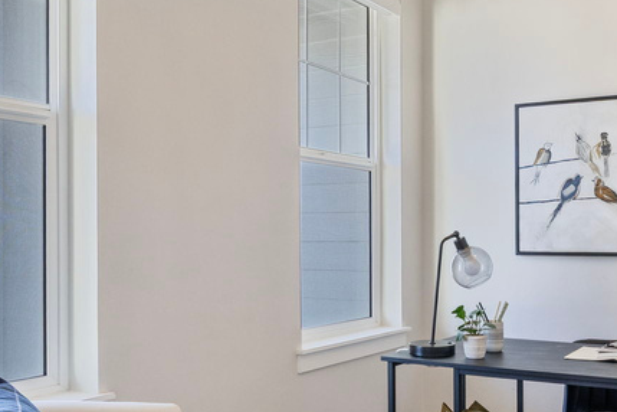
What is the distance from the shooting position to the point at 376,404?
374cm

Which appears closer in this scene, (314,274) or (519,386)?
(519,386)

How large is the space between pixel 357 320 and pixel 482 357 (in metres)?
1.57

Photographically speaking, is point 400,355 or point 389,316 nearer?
point 400,355

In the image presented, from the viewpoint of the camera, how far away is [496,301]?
389 centimetres

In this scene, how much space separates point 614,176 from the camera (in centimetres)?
350

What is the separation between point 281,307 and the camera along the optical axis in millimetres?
3221

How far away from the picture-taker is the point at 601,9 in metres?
3.62

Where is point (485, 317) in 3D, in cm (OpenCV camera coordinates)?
(65, 41, 252)

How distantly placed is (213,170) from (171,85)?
0.36 metres

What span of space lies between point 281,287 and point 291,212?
34 centimetres

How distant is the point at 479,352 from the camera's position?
7.74 feet

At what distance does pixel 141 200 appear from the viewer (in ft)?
8.75

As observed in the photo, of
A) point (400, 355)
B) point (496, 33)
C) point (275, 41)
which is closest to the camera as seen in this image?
point (400, 355)

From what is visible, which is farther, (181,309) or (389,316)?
(389,316)

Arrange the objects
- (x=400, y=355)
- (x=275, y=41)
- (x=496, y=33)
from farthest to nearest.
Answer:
(x=496, y=33) → (x=275, y=41) → (x=400, y=355)

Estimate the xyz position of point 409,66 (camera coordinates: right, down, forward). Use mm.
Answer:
(599, -799, 4157)

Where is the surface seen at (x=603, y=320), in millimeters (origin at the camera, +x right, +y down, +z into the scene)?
(1544, 598, 3513)

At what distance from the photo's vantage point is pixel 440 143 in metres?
4.18

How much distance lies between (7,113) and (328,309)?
1.78m

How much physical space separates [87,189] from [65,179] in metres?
0.09

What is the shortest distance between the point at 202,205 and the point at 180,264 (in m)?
0.25

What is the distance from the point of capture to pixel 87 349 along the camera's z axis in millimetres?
2520
